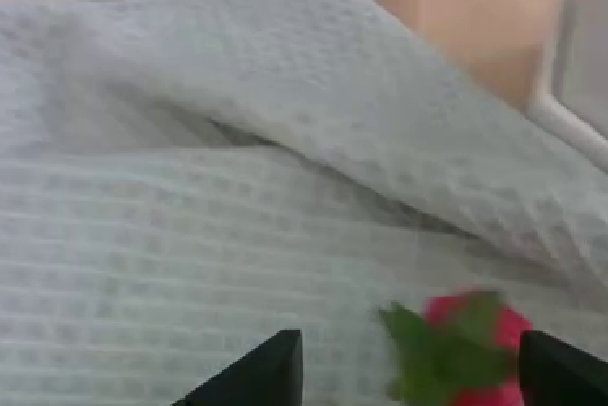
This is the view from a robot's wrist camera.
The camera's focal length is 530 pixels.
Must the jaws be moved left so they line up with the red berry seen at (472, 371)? no
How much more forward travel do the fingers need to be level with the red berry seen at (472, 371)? approx. 0.013m
